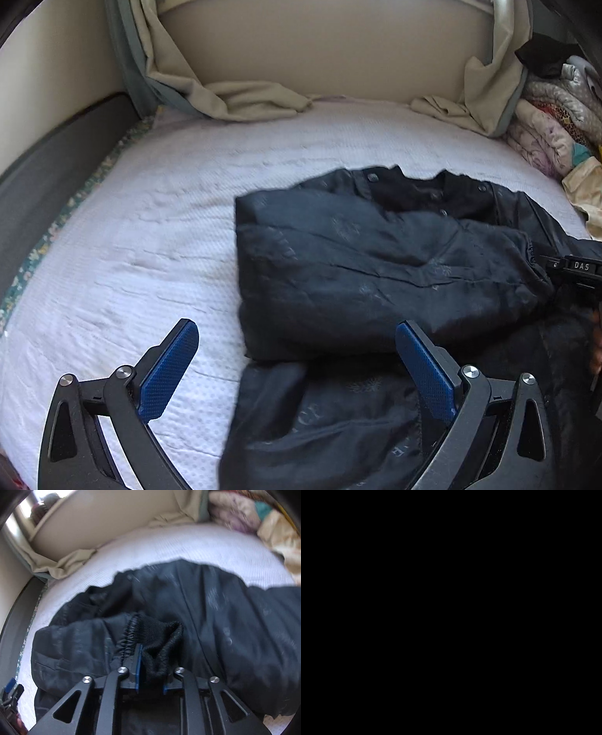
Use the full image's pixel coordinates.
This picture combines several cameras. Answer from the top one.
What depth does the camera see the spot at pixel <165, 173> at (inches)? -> 17.8
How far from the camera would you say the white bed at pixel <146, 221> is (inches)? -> 13.6
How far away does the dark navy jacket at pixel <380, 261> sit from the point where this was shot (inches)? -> 8.0
